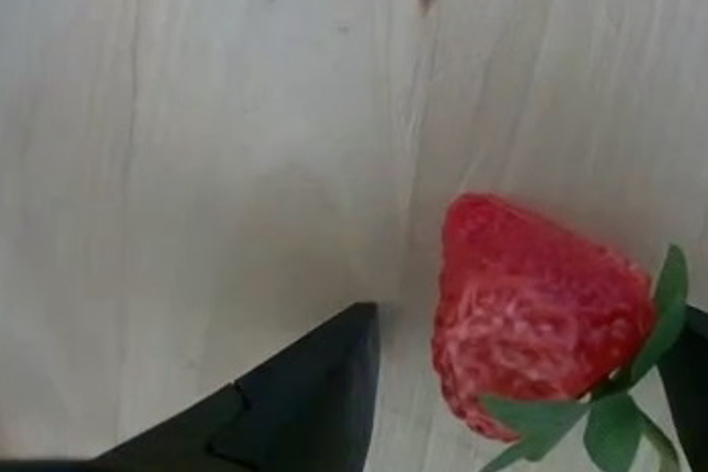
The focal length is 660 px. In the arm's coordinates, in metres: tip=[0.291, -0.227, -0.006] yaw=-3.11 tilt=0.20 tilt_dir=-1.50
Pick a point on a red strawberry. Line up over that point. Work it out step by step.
Red strawberry: at (529, 341)
Where the gripper would land: (504, 330)
Error right in the picture ≈ 0.001 m
Error up in the picture ≈ 0.008 m
Picture right, in the arm's axes = (cos(yaw), sin(yaw)) = (cos(-3.11), sin(-3.11)) = (-1.000, -0.032)
Picture up, in the arm's axes = (-sin(yaw), cos(yaw)) = (0.032, -1.000)
Move = error right * picture right + error up * picture up = 0.001 * (-1.000, -0.032) + 0.008 * (0.032, -1.000) = (-0.001, -0.008) m
Goal = tip + move = (0.291, -0.227) + (-0.001, -0.008) = (0.290, -0.235) m
Distance to move = sqrt((-0.001)^2 + (-0.008)^2) = 0.008 m
Already lined up (within 0.02 m)? 0.008 < 0.02, so yes
